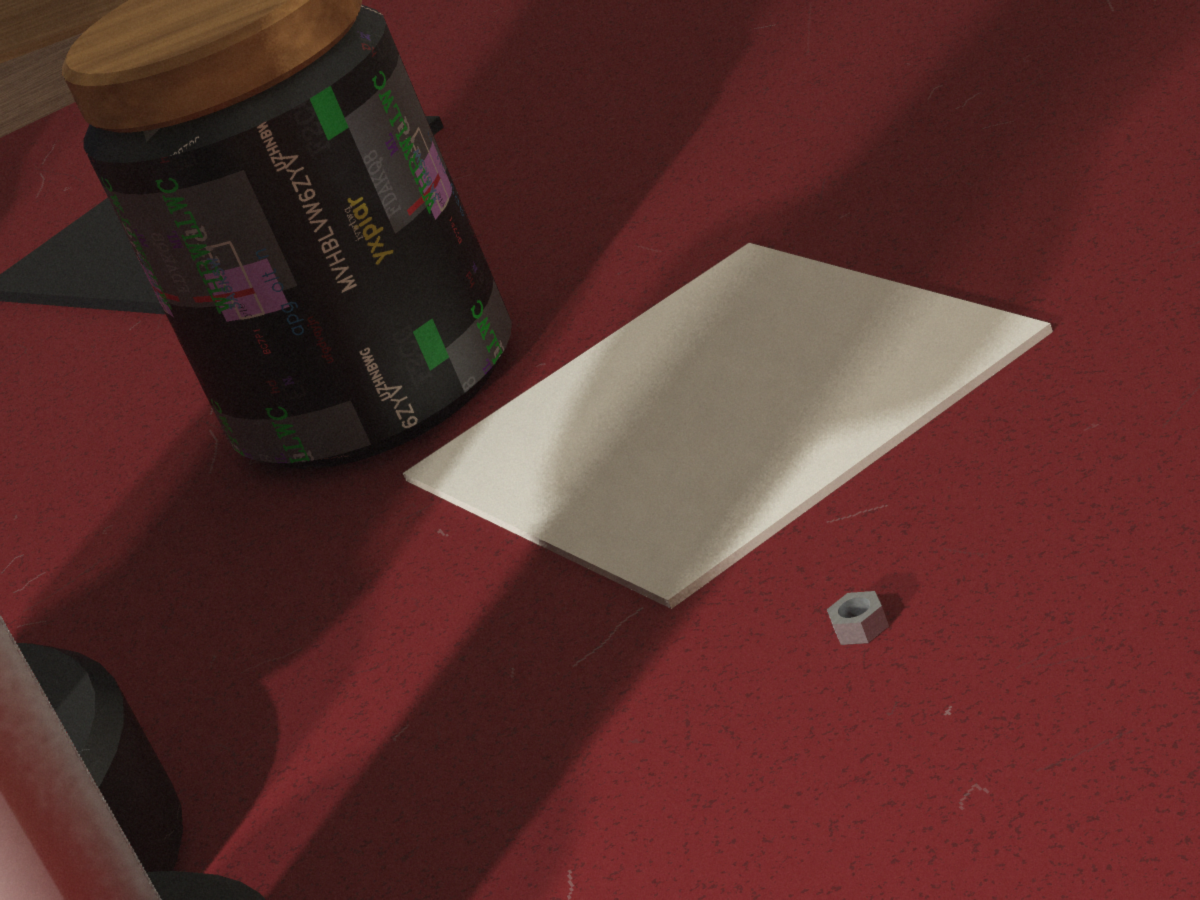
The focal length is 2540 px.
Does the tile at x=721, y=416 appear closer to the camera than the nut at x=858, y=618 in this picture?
Nope

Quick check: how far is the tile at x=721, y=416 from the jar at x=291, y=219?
0.107 m

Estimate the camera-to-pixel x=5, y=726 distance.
0.365 m

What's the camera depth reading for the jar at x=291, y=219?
0.574 m

